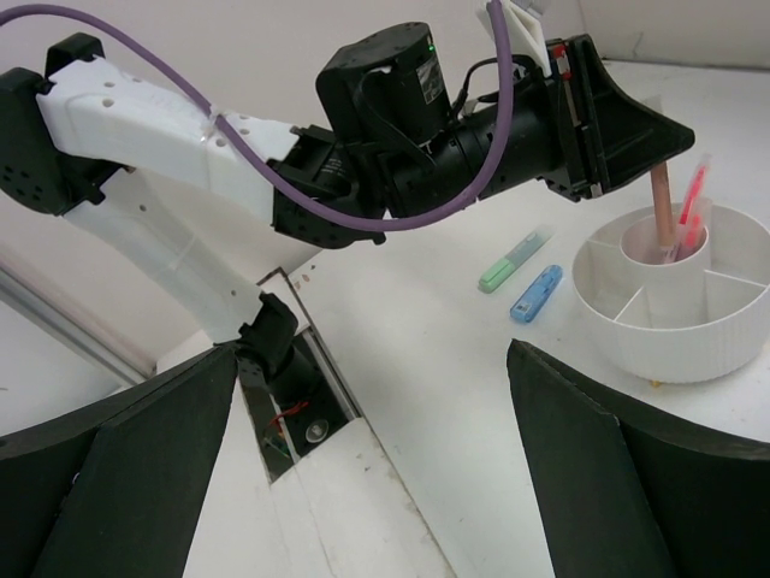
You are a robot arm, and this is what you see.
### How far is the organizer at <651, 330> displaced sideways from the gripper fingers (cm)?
About 20.0 cm right, I think.

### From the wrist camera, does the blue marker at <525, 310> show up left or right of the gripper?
right

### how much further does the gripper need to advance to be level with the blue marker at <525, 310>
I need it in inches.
9.4 in ahead.

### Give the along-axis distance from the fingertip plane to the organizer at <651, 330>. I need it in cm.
11.9 cm forward.

